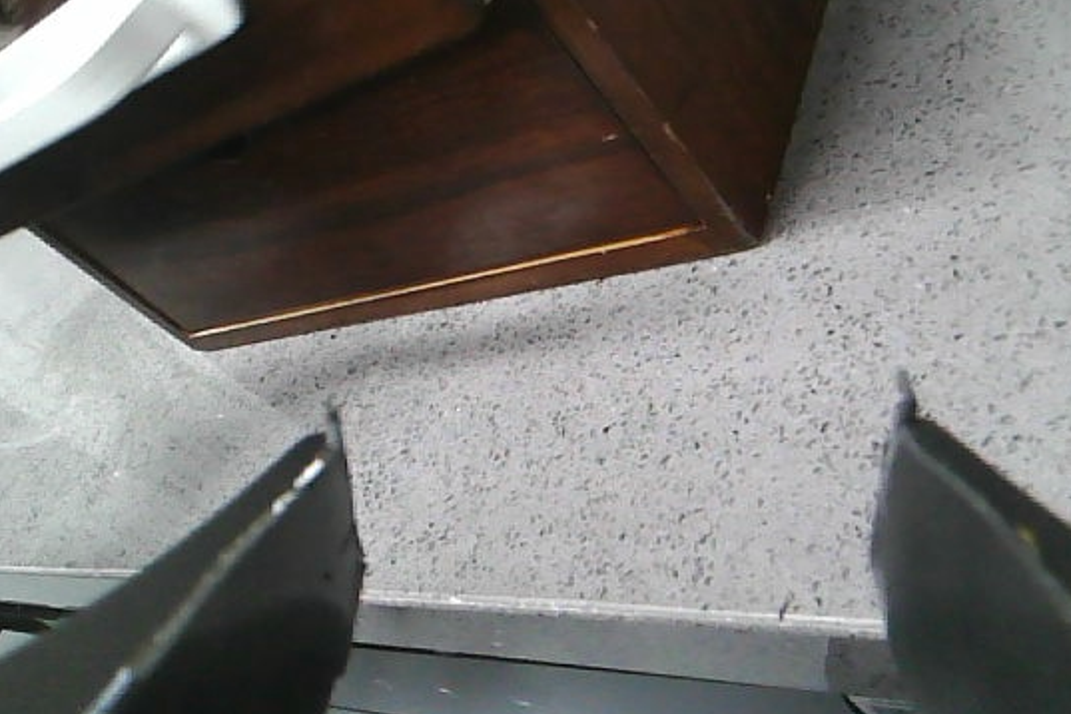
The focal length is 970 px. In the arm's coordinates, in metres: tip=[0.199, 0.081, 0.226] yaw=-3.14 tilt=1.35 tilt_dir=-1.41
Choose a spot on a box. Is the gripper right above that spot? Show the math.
Box: at (84, 72)
Where the gripper would land: below the picture
Gap right in the picture ≈ -0.119 m
Gap up in the picture ≈ 0.152 m
Picture right, in the arm's axes = (cos(yaw), sin(yaw)) = (cos(-3.14), sin(-3.14)) = (-1.000, -0.002)
Picture up, in the arm's axes = (-sin(yaw), cos(yaw)) = (0.002, -1.000)
Move = gap right × picture right + gap up × picture up = -0.119 × (-1.000, -0.002) + 0.152 × (0.002, -1.000) = (0.119, -0.152) m
New position = tip + move = (0.199, 0.081) + (0.119, -0.152) = (0.318, -0.071) m
Length of the move = √(0.119² + (-0.152)²) = 0.193 m
Lined up (within 0.02 m)? 0.193 ≥ 0.02, so no
